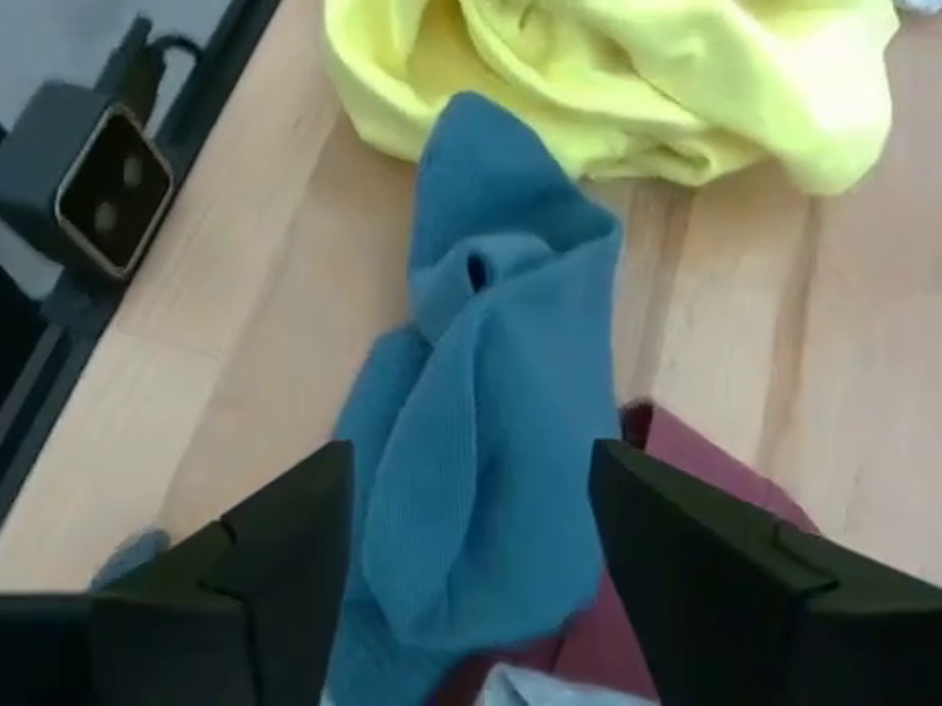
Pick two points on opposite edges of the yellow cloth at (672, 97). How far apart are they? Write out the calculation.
Actual size ≈ 18.5 cm
Opposite edges: (340, 97), (889, 97)
Size in pixels = 889 − 340 = 549 px
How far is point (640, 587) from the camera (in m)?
0.09
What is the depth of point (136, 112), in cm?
20.5
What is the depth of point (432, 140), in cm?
19.6
